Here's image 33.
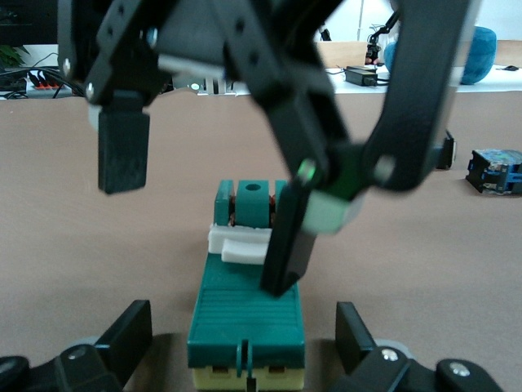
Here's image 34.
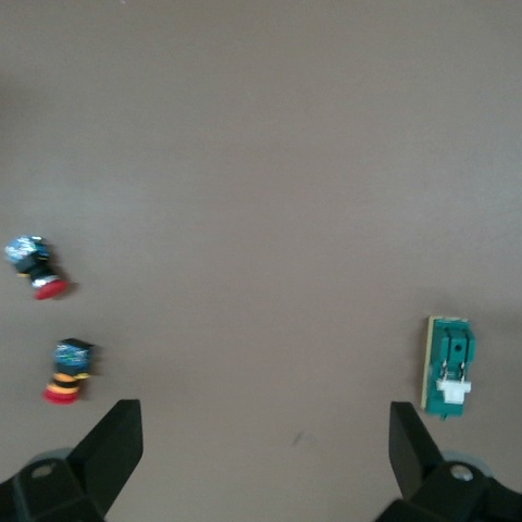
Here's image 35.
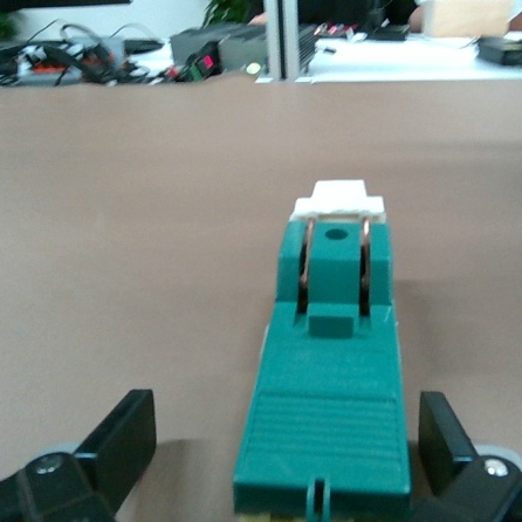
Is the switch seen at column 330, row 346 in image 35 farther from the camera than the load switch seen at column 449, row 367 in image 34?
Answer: no
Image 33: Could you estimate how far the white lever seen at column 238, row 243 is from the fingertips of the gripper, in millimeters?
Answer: 51 mm
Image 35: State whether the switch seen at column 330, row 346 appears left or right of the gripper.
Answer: right
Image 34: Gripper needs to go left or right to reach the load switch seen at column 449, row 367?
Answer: right
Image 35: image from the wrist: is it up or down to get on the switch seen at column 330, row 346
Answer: up
